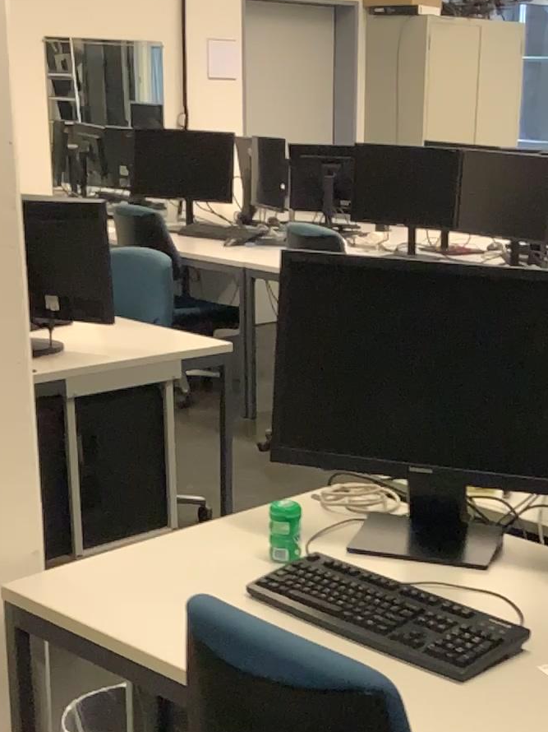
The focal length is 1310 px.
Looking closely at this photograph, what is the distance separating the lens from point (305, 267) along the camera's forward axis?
232cm

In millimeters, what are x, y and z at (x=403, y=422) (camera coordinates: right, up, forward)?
(222, -95, 2249)

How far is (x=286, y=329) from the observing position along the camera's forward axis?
7.62ft

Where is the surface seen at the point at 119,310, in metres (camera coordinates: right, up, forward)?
(-0.50, 0.18, 4.42)

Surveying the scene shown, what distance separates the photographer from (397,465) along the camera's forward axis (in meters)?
2.26

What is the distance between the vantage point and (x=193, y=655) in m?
1.52

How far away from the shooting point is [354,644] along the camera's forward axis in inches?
73.2

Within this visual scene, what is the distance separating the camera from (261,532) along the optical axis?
2.33 metres

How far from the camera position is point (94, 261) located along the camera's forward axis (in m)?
4.24

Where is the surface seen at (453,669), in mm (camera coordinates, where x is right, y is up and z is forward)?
(249, -422, 1795)

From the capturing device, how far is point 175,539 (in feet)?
7.65

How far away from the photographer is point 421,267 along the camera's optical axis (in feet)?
7.30
